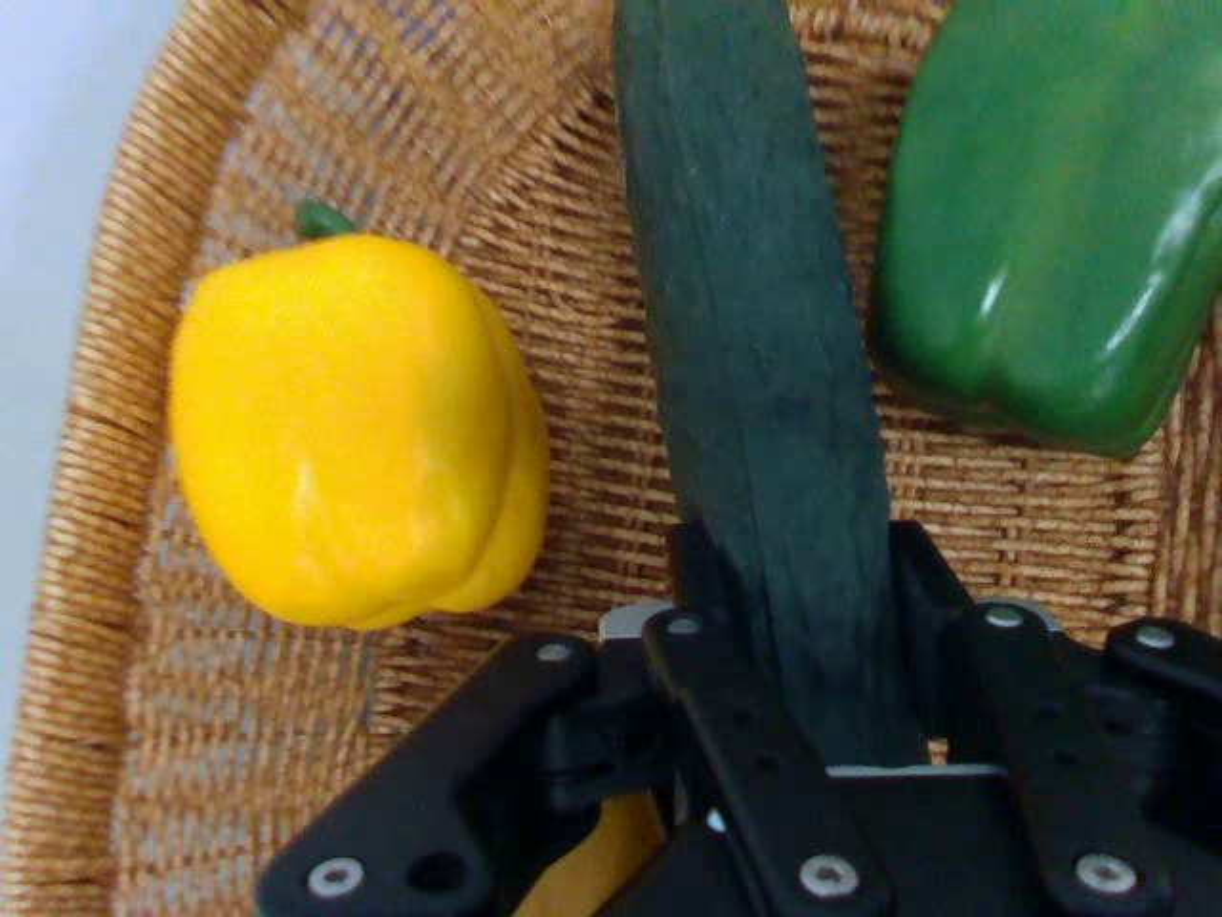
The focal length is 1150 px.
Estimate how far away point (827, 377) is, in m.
0.175
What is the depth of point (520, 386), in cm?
24.9
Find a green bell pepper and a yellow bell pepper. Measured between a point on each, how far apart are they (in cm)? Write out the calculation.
Green bell pepper: at (1060, 213), depth ~ 19.3 cm
Yellow bell pepper: at (354, 430), depth ~ 21.9 cm
Difference across the image ~ 12.8 cm
Depth difference = 21.9 - 19.3 = 2.6 cm
Straight-line distance = sqrt(difference across the image**2 + depth difference**2) = sqrt(12.8**2 + 2.6**2) = 13.1 cm
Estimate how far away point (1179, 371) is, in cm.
20.5
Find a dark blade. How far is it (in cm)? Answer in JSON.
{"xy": [755, 363], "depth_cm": 17.6}
